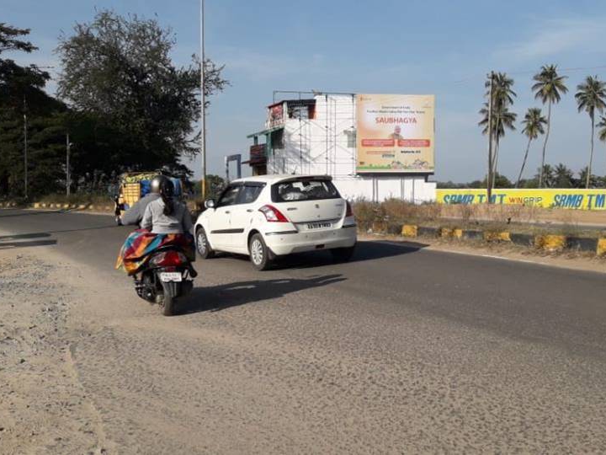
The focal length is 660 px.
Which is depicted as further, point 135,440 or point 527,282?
point 527,282

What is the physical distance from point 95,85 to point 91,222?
28.0m

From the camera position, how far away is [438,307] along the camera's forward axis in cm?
765

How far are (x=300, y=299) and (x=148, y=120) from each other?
1950 inches

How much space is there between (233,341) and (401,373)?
1.82 meters

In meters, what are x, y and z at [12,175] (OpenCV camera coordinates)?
(-24.94, -4.44, 57.20)

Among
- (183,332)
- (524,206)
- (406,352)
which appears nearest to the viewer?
(406,352)

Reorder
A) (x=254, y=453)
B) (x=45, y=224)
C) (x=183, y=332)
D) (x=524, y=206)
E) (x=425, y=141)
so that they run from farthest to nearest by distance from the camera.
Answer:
(x=425, y=141), (x=45, y=224), (x=524, y=206), (x=183, y=332), (x=254, y=453)

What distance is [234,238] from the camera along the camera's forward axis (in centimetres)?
1198

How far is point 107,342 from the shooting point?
6.33m

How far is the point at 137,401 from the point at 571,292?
6068mm

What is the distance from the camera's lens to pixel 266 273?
431 inches

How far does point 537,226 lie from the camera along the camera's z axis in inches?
661

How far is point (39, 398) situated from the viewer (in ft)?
15.3

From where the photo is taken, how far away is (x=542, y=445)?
372cm

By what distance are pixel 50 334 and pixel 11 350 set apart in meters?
0.67

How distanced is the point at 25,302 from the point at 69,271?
3.35 m

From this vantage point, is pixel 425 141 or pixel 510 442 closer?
pixel 510 442

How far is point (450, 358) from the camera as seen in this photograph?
5478mm

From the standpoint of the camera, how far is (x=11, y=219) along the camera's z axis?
32377 millimetres

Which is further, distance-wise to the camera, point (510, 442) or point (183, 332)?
point (183, 332)

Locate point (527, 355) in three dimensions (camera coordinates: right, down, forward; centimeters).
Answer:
(188, 108, 552)

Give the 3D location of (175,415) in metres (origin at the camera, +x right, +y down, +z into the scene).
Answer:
(-0.83, 1.22, 4.30)
